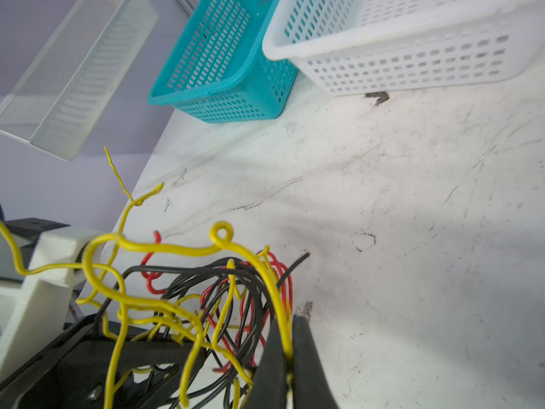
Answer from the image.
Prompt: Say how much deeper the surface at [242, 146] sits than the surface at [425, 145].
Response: 17.0cm behind.

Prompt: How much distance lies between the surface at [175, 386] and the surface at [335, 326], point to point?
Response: Around 13.1cm.

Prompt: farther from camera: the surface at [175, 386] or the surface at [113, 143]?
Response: Probably the surface at [113, 143].

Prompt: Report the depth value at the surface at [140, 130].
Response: Estimated at 59.9cm.

